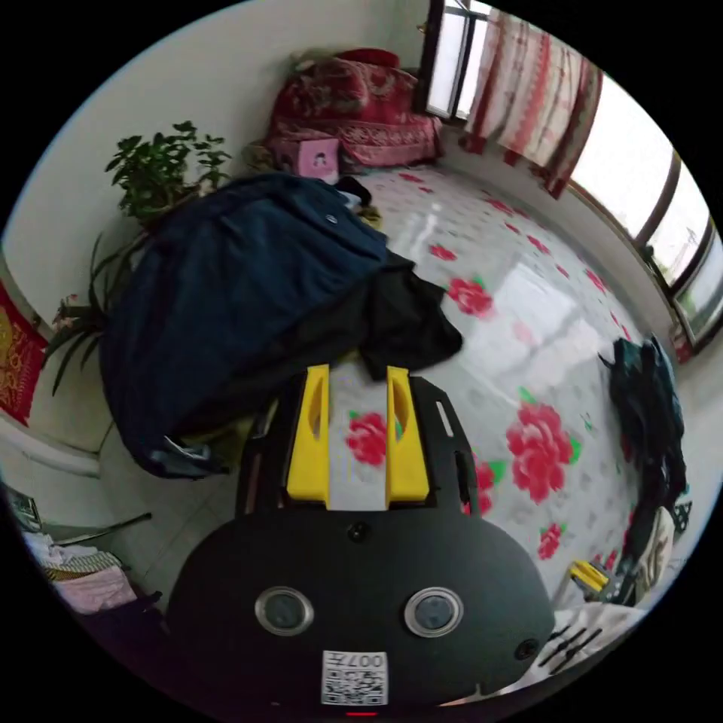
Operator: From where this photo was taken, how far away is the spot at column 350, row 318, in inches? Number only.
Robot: 12.7
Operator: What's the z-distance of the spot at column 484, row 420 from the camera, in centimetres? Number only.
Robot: 31.4
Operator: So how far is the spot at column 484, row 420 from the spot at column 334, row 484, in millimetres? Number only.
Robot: 258
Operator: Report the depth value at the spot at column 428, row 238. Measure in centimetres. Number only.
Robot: 54.3
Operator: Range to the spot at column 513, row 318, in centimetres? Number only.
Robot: 43.2
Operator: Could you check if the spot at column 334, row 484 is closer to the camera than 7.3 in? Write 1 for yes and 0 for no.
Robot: 0
